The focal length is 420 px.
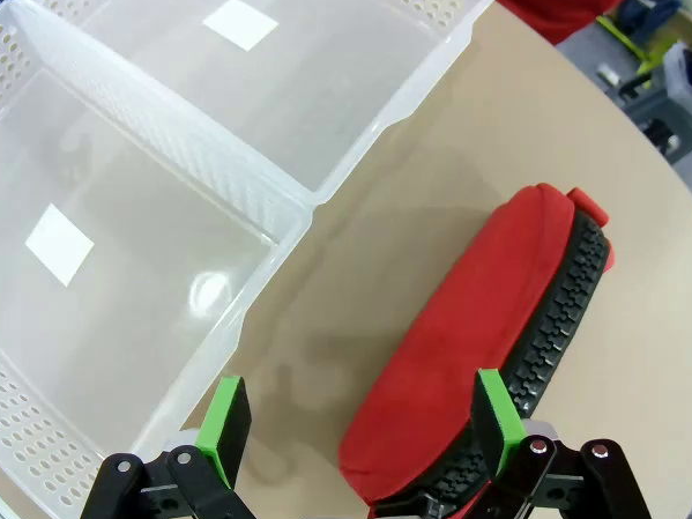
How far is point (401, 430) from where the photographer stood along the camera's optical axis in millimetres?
194

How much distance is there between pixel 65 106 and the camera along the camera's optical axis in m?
0.251

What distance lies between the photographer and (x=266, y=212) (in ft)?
0.721

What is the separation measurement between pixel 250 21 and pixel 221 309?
0.703 ft

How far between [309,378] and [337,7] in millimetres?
277

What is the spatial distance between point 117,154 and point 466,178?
0.245 metres

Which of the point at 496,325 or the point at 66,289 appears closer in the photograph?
the point at 496,325

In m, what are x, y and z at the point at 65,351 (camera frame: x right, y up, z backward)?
(-0.185, -0.060, -0.229)

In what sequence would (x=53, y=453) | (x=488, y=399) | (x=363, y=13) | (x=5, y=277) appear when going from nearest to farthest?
(x=488, y=399) < (x=53, y=453) < (x=5, y=277) < (x=363, y=13)

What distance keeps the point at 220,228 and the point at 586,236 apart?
21.1 centimetres

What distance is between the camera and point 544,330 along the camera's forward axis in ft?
0.564

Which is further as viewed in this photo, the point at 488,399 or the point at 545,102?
the point at 545,102

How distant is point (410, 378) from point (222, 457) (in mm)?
134

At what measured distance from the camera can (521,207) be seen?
22.7cm

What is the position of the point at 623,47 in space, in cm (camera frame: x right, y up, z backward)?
(131.1, 101.1, -150.2)

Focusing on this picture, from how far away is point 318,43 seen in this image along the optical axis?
0.934 feet

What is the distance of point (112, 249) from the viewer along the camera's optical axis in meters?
0.244

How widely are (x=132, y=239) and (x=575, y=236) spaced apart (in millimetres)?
260

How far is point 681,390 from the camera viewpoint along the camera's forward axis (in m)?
0.292

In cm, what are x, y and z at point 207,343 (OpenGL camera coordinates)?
(-6.3, -3.8, -18.2)

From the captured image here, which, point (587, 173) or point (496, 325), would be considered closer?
point (496, 325)

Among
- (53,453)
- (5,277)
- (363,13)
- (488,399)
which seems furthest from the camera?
(363,13)

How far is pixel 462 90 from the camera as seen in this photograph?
11.72 inches
